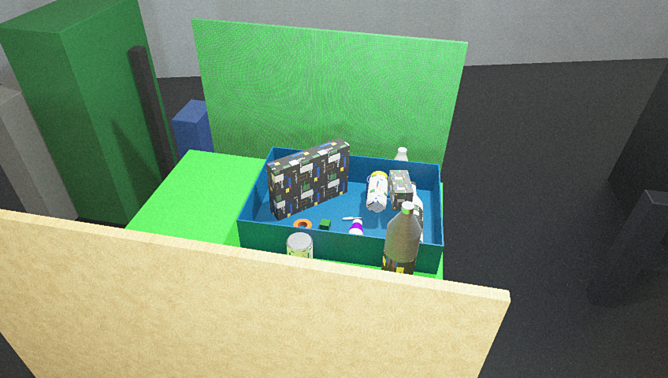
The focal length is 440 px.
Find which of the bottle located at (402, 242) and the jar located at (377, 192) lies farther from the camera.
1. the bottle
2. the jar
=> 2. the jar
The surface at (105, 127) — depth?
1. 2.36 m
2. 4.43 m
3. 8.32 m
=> 1. 2.36 m
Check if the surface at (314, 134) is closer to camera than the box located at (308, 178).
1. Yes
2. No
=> 2. No
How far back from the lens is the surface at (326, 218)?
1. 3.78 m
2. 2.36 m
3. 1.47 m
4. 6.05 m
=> 3. 1.47 m
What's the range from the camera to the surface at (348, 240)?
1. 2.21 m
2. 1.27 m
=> 2. 1.27 m
